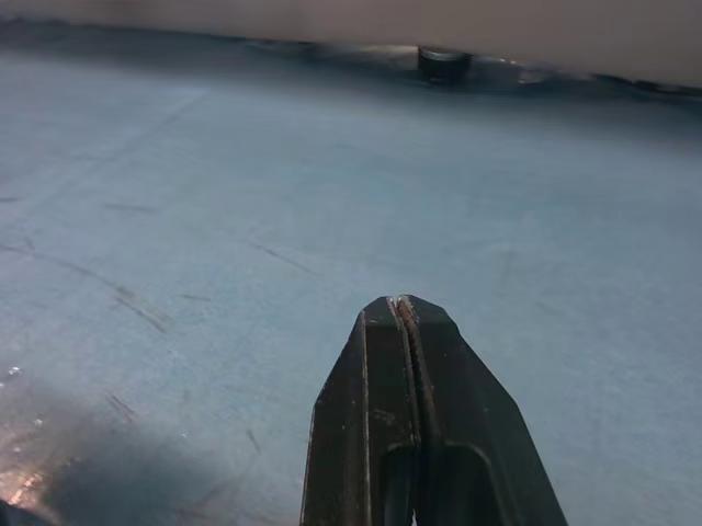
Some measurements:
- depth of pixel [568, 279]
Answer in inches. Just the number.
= 9
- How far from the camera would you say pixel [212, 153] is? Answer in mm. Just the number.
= 352
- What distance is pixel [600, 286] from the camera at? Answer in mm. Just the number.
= 231
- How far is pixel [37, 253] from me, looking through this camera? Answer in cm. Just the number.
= 27
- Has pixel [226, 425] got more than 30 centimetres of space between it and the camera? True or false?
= False.
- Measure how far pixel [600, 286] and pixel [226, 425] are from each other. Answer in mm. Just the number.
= 202
